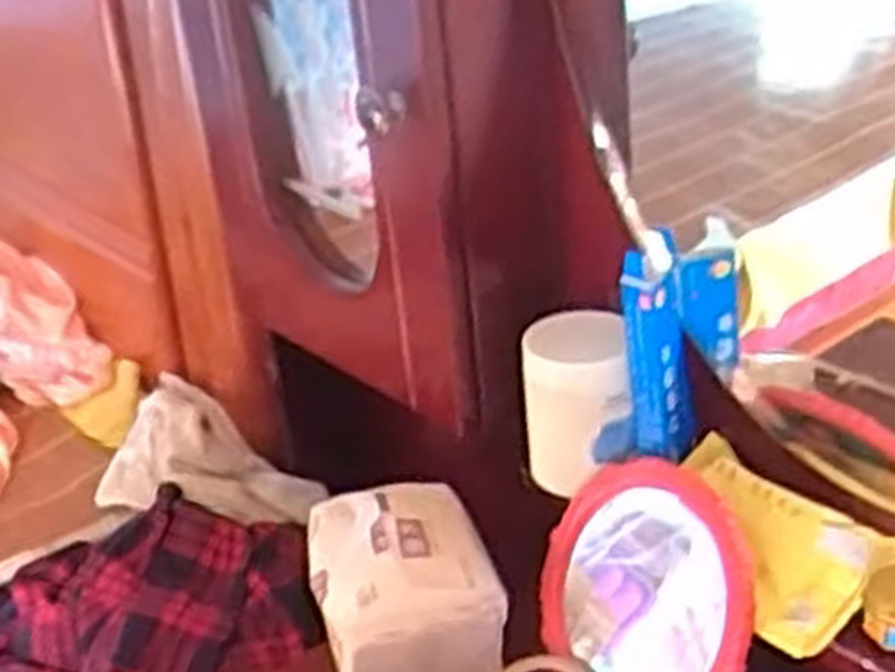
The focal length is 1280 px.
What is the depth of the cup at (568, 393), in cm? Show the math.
Edge pixels: (559, 311), (571, 497)
Actual size ~ 11.1 cm
Size in pixels = sqrt((571 - 559)**2 + (497 - 311)**2) = 186 px
Depth = focal length * actual size / size in pixels = 1280 * 11.1 / 186 = 76.4 cm
